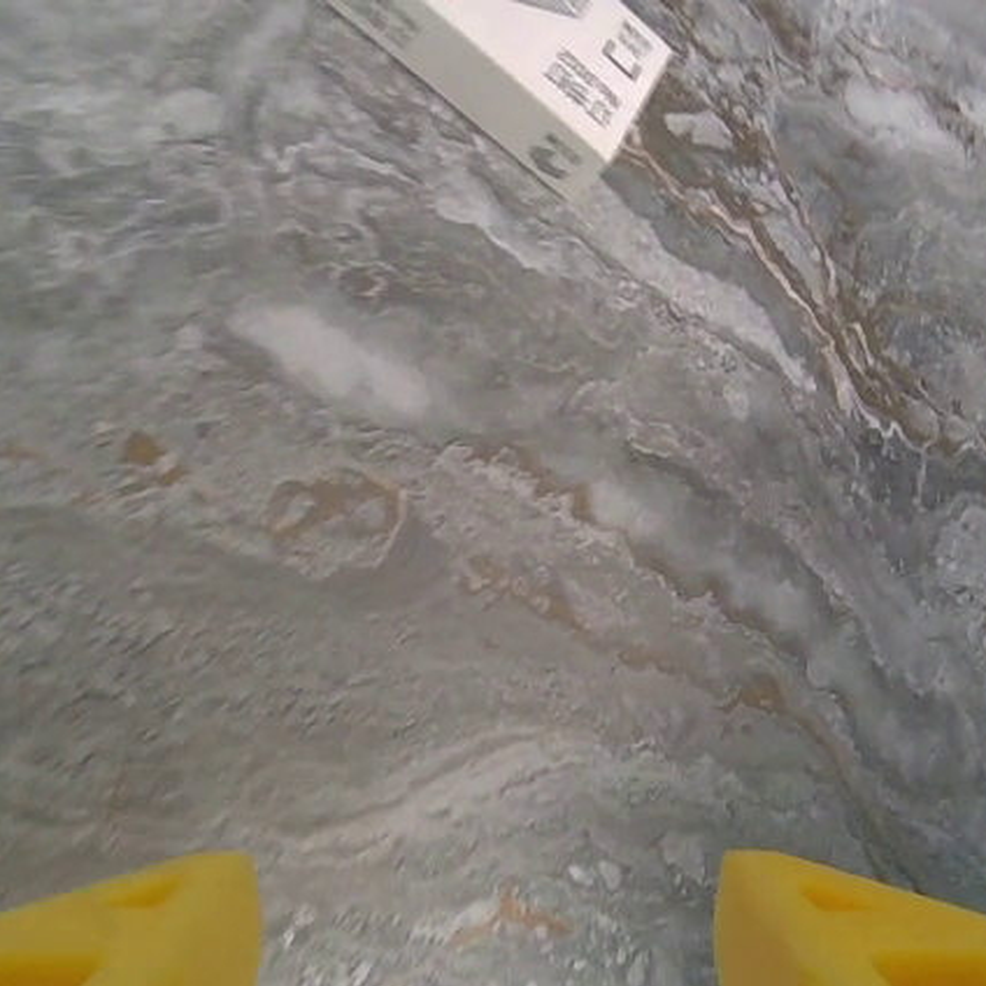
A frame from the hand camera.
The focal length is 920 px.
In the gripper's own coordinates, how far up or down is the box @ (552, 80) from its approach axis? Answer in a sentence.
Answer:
You need 7.9 centimeters up.
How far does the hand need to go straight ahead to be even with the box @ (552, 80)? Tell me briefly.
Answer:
Around 10.5 centimeters to go.
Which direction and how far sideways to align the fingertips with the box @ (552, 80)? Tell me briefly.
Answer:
About 1.1 centimeters to the right.
